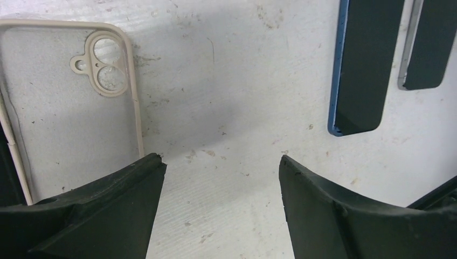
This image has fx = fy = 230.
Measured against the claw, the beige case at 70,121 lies left.
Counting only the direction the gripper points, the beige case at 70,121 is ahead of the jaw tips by 2.3 centimetres.
